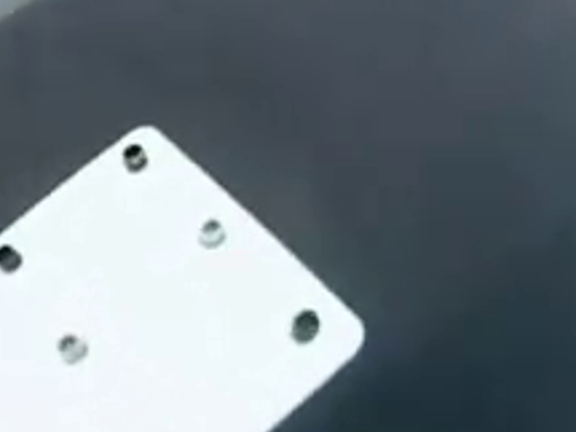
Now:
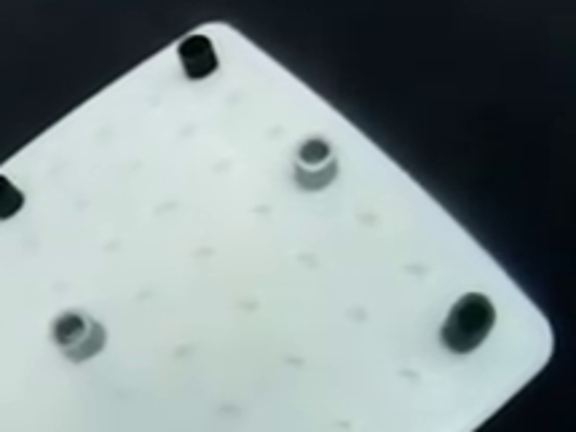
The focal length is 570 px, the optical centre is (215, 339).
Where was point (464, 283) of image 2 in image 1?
[302, 303]
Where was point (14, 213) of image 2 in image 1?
[17, 268]
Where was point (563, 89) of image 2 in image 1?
[386, 164]
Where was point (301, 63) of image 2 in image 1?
[205, 158]
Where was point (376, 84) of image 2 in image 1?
[254, 172]
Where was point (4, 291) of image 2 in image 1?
[17, 322]
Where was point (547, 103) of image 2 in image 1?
[372, 176]
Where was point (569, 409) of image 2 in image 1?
[375, 375]
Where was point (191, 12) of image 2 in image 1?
[127, 114]
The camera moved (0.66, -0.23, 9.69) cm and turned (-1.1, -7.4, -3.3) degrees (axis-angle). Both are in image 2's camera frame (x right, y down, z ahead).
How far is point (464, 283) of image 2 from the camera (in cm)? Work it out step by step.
Match in image 1: (302, 303)
Lens distortion: too large to triangulate
Estimated depth ≈ 13.0 cm
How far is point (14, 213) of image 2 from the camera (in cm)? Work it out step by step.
Match in image 1: (17, 268)
Lens distortion: too large to triangulate
Estimated depth ≈ 17.3 cm
